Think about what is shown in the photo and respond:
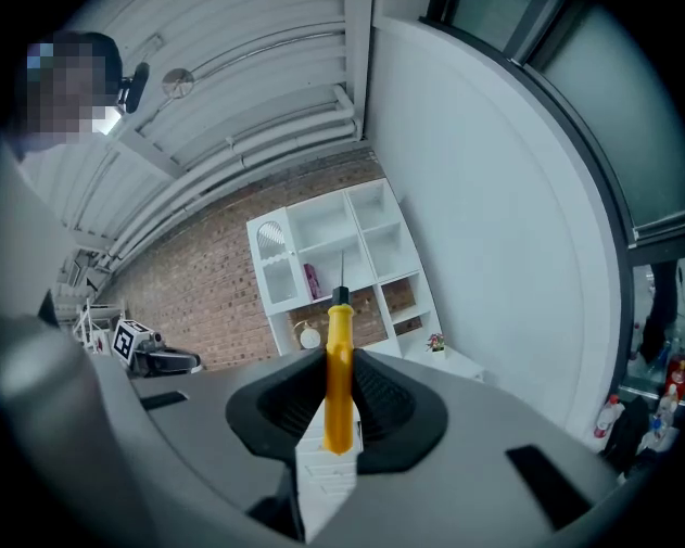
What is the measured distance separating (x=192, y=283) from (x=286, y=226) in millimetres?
1340

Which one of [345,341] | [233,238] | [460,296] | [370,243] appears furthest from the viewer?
[233,238]

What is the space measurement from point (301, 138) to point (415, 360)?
1.878 meters

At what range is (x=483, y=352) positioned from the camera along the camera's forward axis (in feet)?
2.403

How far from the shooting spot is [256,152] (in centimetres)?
115.7

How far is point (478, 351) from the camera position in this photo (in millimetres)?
785

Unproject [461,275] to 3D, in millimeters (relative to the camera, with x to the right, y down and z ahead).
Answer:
(699, 7, 832)

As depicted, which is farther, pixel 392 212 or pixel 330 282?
pixel 330 282

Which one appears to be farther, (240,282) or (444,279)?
(240,282)

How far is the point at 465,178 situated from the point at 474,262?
41.4 cm

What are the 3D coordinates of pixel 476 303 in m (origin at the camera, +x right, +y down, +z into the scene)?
(0.744, 0.165, 0.756)

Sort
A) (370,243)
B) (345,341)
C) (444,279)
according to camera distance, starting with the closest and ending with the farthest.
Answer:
(345,341) → (444,279) → (370,243)

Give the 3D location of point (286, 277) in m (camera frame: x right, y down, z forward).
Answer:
(-0.359, 0.021, 1.009)

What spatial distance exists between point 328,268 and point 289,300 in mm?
406

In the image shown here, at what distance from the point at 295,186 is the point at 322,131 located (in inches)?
21.95

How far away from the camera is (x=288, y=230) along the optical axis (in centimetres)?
102.1

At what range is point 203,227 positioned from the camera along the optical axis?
1.460 meters

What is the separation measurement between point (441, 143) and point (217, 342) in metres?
2.276

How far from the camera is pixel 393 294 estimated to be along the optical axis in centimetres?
128.6

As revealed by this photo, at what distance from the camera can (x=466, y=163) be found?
53.8cm

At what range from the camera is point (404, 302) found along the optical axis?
1.272 m

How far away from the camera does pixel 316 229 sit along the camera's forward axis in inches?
50.53

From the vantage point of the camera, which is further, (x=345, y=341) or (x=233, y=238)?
(x=233, y=238)
